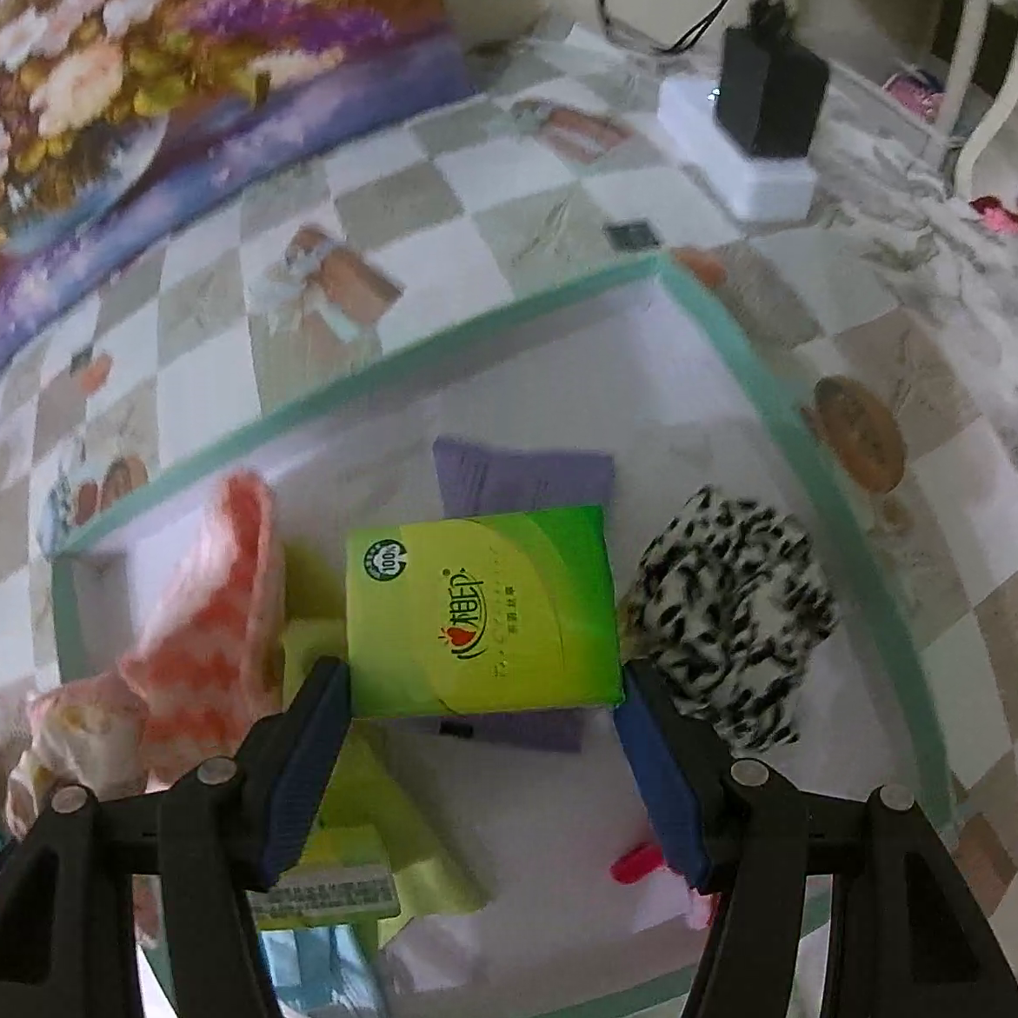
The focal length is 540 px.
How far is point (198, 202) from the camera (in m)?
0.292
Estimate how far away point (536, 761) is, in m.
0.160
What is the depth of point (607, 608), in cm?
12.1
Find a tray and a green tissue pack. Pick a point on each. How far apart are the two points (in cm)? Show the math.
Tray: pixel (772, 401), depth ≈ 15.7 cm
Green tissue pack: pixel (481, 609), depth ≈ 12.4 cm
Difference across the image ≈ 11.6 cm
Depth difference = 15.7 − 12.4 = 3.3 cm
Total distance = √(difference across the image² + depth difference²) = √(11.6² + 3.3²) = 12.1 cm
